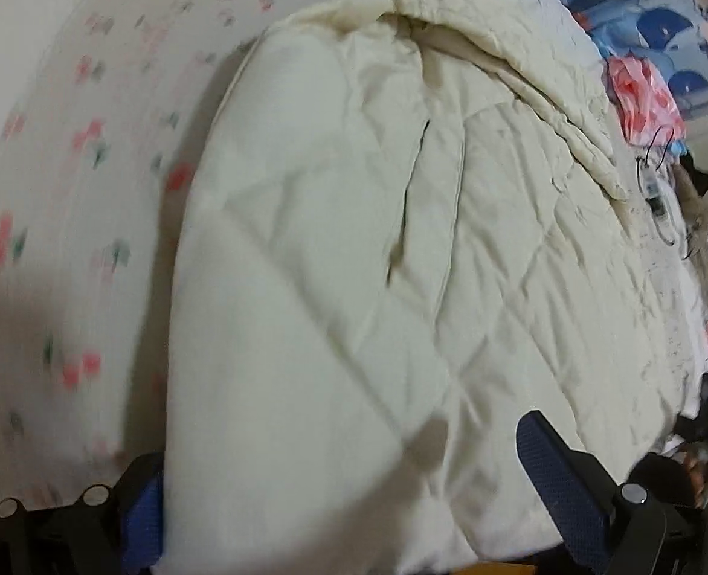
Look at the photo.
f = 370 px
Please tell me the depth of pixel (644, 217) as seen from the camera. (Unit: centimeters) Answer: 58.1 centimeters
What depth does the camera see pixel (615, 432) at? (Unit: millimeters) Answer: 212 millimeters
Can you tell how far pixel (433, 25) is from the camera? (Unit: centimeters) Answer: 20.2 centimeters
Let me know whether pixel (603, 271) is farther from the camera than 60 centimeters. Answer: no
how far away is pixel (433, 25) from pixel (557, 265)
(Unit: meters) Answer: 0.179 meters
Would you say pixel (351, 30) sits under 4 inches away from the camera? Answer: no
